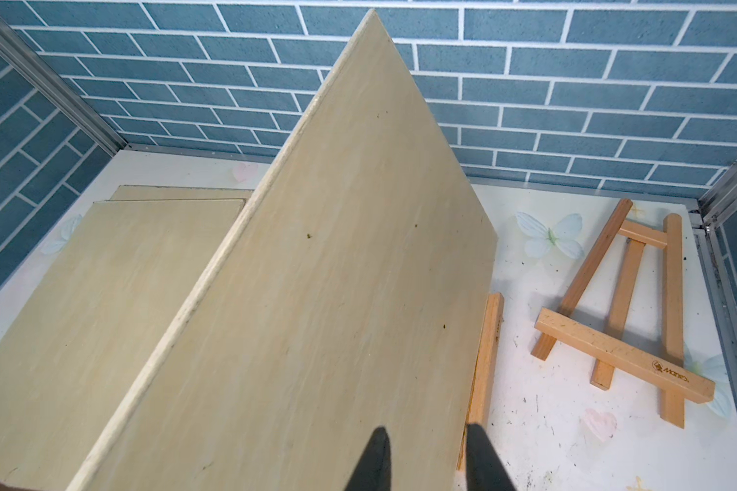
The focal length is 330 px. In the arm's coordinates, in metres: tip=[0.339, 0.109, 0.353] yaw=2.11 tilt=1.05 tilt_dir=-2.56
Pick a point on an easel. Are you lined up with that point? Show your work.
Easel: pixel (679, 383)
Going straight down, the gripper lands at: (439, 470)
Offset right in the image ≈ 0.272 m
Offset up in the image ≈ 0.079 m
Image right, in the arm's axes = (cos(yaw), sin(yaw)) = (cos(2.11), sin(2.11)) = (-0.513, 0.858)
Image up, in the arm's axes = (-sin(yaw), cos(yaw)) = (-0.858, -0.513)
Move = offset right × image right + offset up × image up = 0.272 × (-0.513, 0.858) + 0.079 × (-0.858, -0.513) = (-0.207, 0.193) m
Goal = tip + move = (0.339, 0.109) + (-0.207, 0.193) = (0.132, 0.302) m
Length of the move = √((-0.207)² + 0.193²) = 0.283 m
Lined up (within 0.02 m)? 0.283 ≥ 0.02, so no
